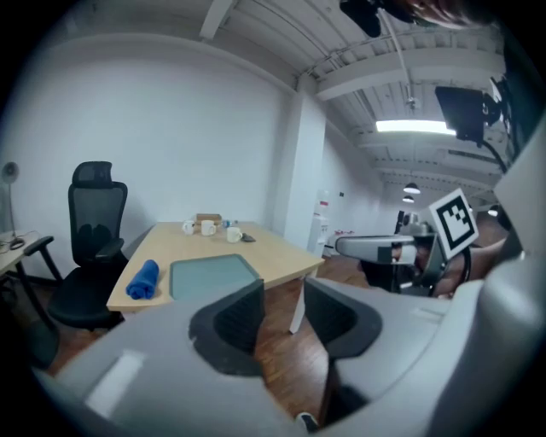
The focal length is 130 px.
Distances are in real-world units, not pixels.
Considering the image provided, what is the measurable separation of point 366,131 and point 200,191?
12.999ft

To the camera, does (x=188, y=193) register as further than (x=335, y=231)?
No

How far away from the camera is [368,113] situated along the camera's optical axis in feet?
6.28

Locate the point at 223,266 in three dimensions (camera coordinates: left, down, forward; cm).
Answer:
(25.4, 23.9, 56.4)

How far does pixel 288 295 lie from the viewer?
158.0cm

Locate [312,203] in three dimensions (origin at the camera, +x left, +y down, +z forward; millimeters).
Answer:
(-497, -185, 1760)

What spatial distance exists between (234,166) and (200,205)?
20.40 inches

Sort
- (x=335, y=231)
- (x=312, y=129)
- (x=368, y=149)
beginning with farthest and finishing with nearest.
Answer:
1. (x=368, y=149)
2. (x=335, y=231)
3. (x=312, y=129)

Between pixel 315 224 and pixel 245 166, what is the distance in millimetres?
1308

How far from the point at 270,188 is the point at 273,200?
15.8 cm

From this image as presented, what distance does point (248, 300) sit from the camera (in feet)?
0.26

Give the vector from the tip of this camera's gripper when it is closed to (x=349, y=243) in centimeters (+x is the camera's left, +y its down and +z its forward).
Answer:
(-8.1, -2.0, 3.4)

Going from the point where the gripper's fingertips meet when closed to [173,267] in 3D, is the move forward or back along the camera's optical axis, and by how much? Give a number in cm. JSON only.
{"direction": "forward", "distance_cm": 34.4}

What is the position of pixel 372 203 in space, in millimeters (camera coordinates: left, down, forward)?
(-3583, -496, 4186)

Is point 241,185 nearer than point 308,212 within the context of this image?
Yes

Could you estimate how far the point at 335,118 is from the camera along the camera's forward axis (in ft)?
7.50

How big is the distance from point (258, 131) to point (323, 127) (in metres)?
1.10

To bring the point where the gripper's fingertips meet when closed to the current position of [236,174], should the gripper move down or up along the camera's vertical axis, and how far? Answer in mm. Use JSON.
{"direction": "up", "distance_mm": 501}

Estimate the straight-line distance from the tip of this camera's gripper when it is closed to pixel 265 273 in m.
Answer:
0.52

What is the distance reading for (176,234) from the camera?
788 mm

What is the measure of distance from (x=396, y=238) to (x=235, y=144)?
4.816 ft

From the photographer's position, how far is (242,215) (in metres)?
1.41

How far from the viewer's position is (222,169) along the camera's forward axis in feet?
3.90

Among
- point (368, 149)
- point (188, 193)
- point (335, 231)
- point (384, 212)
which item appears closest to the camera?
point (188, 193)

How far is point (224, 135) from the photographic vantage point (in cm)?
112.6

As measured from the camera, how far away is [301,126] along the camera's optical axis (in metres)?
1.45

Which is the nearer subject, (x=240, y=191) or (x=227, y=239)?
(x=227, y=239)
